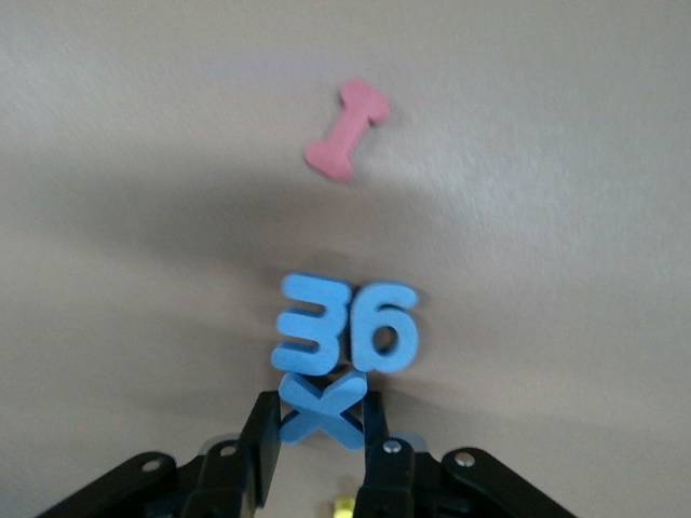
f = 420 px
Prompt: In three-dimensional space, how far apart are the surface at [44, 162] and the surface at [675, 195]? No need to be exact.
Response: 22cm

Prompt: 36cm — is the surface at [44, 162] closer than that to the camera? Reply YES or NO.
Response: YES

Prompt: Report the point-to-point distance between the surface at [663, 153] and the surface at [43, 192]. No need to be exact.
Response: 22cm

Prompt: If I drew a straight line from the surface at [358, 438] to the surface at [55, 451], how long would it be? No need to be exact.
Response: 12cm

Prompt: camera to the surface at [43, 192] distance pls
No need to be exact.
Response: 15cm

